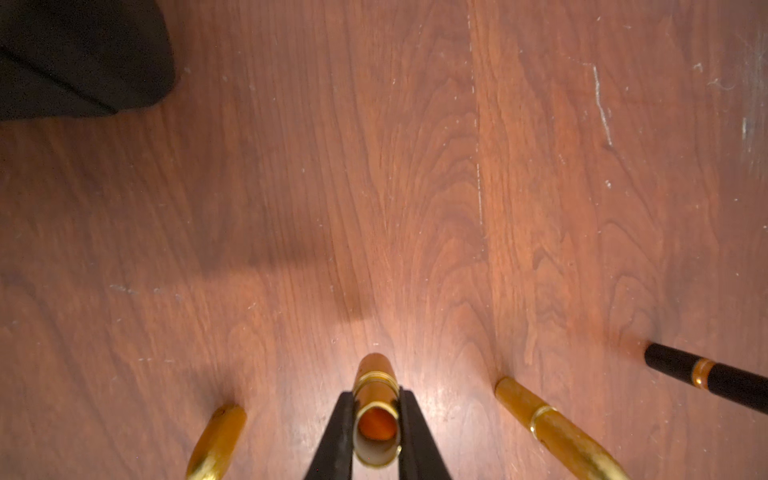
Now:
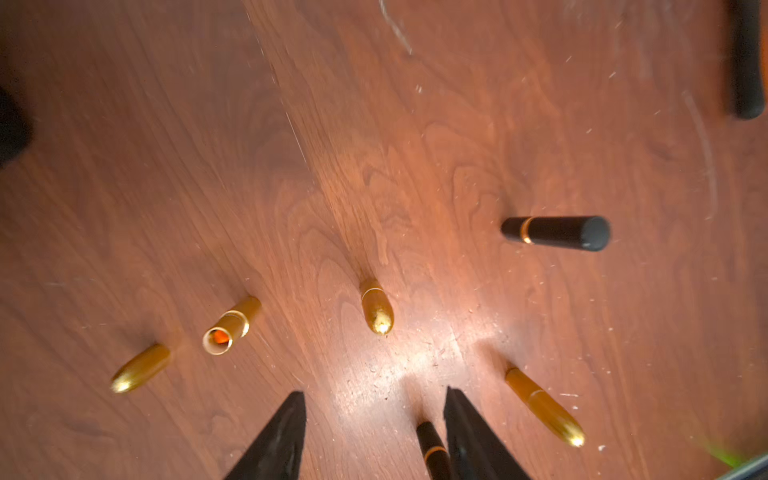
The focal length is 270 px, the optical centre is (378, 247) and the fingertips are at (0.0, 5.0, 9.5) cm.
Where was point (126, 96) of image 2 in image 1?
[308, 80]
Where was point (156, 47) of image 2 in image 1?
[362, 40]
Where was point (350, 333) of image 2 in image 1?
[470, 439]
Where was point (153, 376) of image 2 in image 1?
[229, 462]
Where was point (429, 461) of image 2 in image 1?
out of view
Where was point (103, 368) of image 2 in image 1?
[147, 424]
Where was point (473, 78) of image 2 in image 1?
[657, 190]
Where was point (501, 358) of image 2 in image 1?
out of view
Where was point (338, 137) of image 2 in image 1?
[521, 207]
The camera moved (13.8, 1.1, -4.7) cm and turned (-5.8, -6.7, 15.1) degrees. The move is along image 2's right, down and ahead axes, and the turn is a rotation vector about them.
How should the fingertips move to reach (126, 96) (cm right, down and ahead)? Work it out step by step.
Same point in image 1: (308, 80)
Lens distortion: small
With the camera's turn undone = (308, 80) rotated by (5.8, 6.7, -15.1) degrees = (291, 68)
Disparity in x = 291 − 126 = 165 px
Pixels from centre = 291 − 378 = -87 px
Depth = (focal length × move right − pixels from centre × move ahead) ÷ disparity = (270 × 13.8 − (-87) × (-4.7)) ÷ 165 = (3726 − 408.9) ÷ 165 = 3317.1 ÷ 165 = 20.1 cm
Right of the camera ≈ -18.8 cm
Down from the camera ≈ -10.6 cm
From the fingertips = (right, down, depth) − fingertips = (-18.8, -10.6, 20.1) − (0.0, 5.0, 9.5) = (-18.8, -15.6, 10.6) cm
Between the fingers? no
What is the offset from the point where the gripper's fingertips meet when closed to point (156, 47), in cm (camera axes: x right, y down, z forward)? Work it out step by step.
Same point in image 1: (362, 40)
Lens distortion: small
With the camera's turn undone = (362, 40) rotated by (5.8, 6.7, -15.1) degrees = (332, 4)
Disparity in x = 332 − 156 = 176 px
Pixels from centre = 332 − 378 = -46 px
Depth = (focal length × move right − pixels from centre × move ahead) ÷ disparity = (270 × 13.8 − (-46) × (-4.7)) ÷ 176 = (3726 − 216.2) ÷ 176 = 3509.8 ÷ 176 = 19.9 cm
Right of the camera ≈ -16.4 cm
Down from the camera ≈ -13.8 cm
From the fingertips = (right, down, depth) − fingertips = (-16.4, -13.8, 19.9) − (0.0, 5.0, 9.5) = (-16.4, -18.8, 10.4) cm
Between the fingers? no
